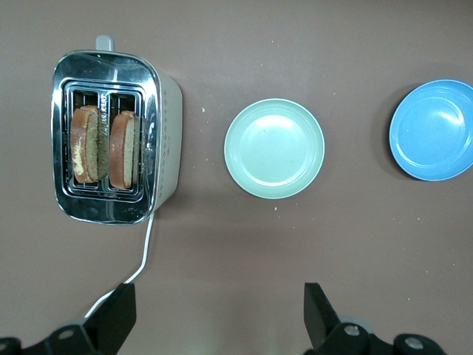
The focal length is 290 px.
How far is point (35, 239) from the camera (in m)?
0.625
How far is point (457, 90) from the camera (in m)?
0.552
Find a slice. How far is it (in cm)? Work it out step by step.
Location: (122, 136)
Opposite edges: (119, 188), (123, 111)
Apparent span = sqrt((123 - 119)^2 + (188 - 111)^2) = 77 px
Real span ≈ 10.5 cm
Depth = focal length * real span / apparent span = 290 * 10.5 / 77 = 39.5 cm
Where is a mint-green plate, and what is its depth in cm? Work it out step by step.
Location: (275, 144)
Opposite edges: (224, 148), (324, 148)
Apparent span = 324 - 224 = 100 px
Real span ≈ 19.8 cm
Depth = focal length * real span / apparent span = 290 * 19.8 / 100 = 57.4 cm
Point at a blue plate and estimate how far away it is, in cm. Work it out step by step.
Location: (431, 131)
Opposite edges: (431, 82), (431, 180)
Apparent span = 180 - 82 = 98 px
Real span ≈ 19.5 cm
Depth = focal length * real span / apparent span = 290 * 19.5 / 98 = 57.7 cm
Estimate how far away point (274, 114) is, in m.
0.566
